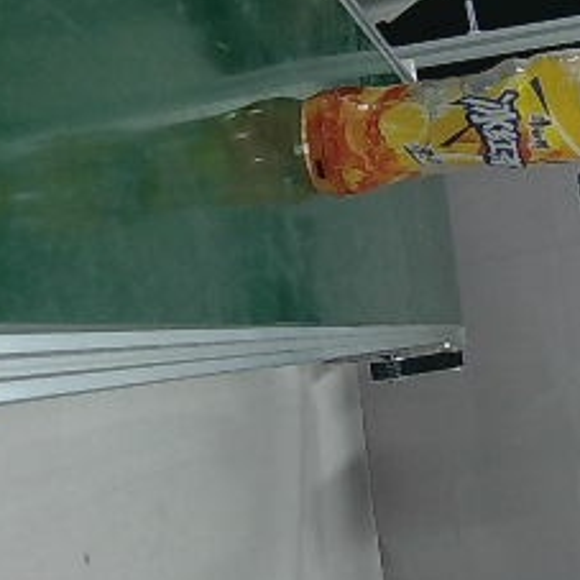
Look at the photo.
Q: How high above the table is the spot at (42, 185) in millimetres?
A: 0
